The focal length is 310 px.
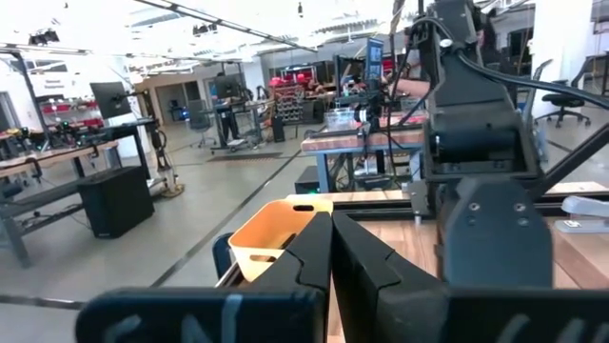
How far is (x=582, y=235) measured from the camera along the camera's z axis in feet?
1.712

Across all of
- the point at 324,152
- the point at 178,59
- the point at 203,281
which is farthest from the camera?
the point at 178,59

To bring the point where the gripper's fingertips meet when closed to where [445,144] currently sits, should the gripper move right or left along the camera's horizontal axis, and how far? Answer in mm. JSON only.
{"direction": "right", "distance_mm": 112}

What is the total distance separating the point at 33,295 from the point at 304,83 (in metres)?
4.420

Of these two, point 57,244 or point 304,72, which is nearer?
point 57,244

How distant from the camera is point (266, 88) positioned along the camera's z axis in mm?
5407

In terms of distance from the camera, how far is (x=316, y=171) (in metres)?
2.284

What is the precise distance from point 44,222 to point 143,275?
1738mm

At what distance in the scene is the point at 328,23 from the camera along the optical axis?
500.1cm

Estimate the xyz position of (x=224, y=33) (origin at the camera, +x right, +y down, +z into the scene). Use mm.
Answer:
(-1366, -2323, 5084)

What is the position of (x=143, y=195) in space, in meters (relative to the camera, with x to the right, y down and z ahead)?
(-1.712, 0.227, 3.216)

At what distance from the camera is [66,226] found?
3.389 metres

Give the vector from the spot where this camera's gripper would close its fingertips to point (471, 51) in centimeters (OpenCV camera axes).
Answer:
(15.0, -13.8, 18.8)

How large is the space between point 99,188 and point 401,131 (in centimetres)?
265.7

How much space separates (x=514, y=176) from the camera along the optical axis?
246 millimetres

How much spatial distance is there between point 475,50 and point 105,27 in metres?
5.675

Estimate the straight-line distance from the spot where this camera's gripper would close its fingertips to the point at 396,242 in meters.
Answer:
0.518

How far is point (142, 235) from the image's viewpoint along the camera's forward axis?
2.863 metres

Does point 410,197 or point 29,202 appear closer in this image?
point 410,197

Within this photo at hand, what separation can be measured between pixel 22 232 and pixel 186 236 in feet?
5.268

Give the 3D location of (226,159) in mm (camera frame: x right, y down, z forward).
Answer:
(-1361, -249, 5276)

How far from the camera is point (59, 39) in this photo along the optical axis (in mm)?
4266

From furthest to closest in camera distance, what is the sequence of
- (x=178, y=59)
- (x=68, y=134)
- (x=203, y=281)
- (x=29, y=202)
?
(x=178, y=59) → (x=68, y=134) → (x=29, y=202) → (x=203, y=281)

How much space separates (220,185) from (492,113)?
4010 mm

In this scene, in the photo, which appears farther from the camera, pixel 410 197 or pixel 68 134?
pixel 68 134

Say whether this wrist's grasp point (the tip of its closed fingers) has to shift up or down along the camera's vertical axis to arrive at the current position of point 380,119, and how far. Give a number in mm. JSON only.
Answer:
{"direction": "up", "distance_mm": 325}

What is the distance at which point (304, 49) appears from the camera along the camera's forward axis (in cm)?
516.5
